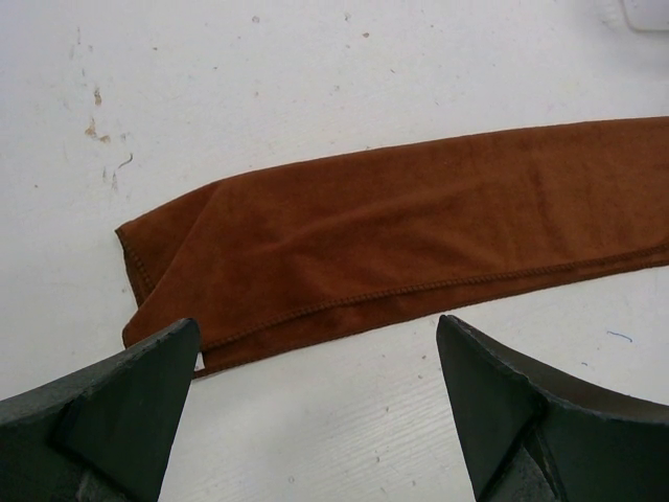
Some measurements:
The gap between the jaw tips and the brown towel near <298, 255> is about 18 centimetres.
